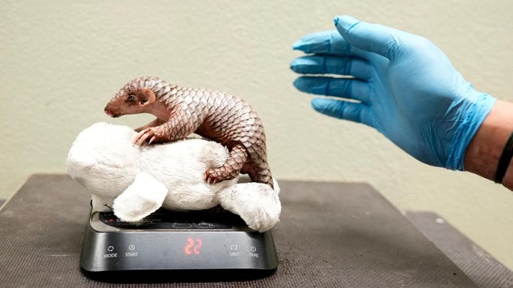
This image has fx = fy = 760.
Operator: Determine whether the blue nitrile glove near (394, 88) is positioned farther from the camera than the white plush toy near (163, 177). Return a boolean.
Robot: True
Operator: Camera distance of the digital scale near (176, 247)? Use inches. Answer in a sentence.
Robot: Measured from the camera, the digital scale near (176, 247) is 22.9 inches away.
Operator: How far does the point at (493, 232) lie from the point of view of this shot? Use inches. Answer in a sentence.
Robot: From the lens, the point at (493, 232) is about 40.1 inches away.
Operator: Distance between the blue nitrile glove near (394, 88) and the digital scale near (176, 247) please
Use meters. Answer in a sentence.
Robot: Measured point to point, the blue nitrile glove near (394, 88) and the digital scale near (176, 247) are 0.263 meters apart.
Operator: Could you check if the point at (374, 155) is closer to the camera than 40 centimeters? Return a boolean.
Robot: False
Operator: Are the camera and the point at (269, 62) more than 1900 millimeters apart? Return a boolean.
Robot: False
